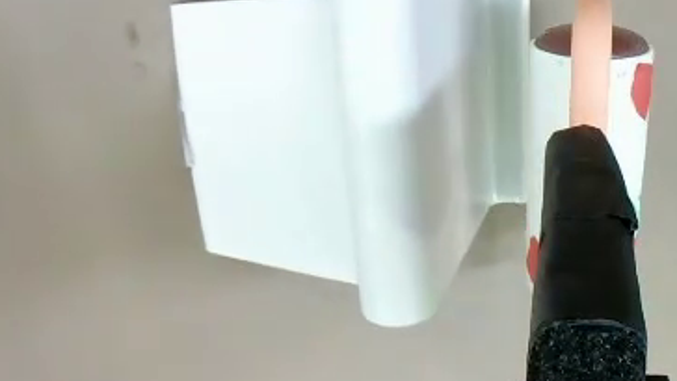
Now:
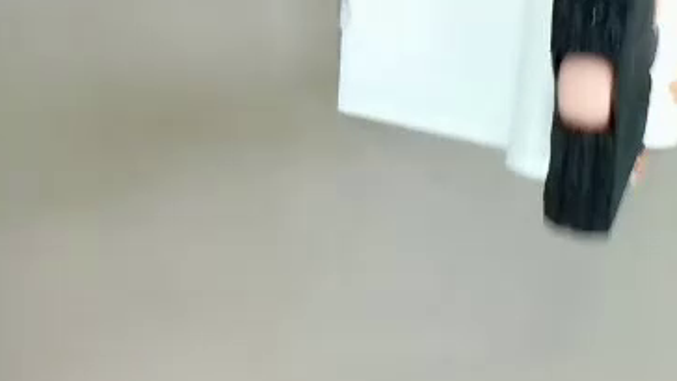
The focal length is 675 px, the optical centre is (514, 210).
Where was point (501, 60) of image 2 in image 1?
[336, 193]
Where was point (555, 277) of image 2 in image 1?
[493, 371]
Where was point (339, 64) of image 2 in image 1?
[197, 202]
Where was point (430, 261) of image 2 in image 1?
[346, 378]
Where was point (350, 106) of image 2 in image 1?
[216, 249]
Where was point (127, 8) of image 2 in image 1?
out of view
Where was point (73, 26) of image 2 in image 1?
out of view
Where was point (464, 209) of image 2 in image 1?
[371, 322]
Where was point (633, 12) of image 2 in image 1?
moved
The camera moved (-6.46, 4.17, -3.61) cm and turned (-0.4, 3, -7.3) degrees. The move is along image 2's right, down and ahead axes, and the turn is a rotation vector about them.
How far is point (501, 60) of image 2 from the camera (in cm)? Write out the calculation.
In image 1: (336, 193)
Lens distortion: small
Corrected for the turn = (336, 193) rotated by (0.4, -3, 7.3) degrees = (302, 163)
Disparity in x = 302 - 501 = -199 px
Pixels from centre = 302 - 514 = -212 px
Depth = (focal length × move right - pixels from centre × move ahead) / disparity = (675 × (-6.46) - (-212) × (-3.61)) / (-199) = (-4360.5 - 765.32) / (-199) = -5125.82 / (-199) = 25.8 cm
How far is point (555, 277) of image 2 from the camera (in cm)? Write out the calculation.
In image 1: (493, 371)
Lens distortion: small
Corrected for the turn = (493, 371) rotated by (0.4, -3, 7.3) degrees = (438, 360)
Disparity in x = 438 - 555 = -117 px
Pixels from centre = 438 - 514 = -76 px
Depth = (focal length × move right - pixels from centre × move ahead) / disparity = (675 × (-6.46) - (-76) × (-3.61)) / (-117) = (-4360.5 - 274.36) / (-117) = -4634.86 / (-117) = 39.6 cm
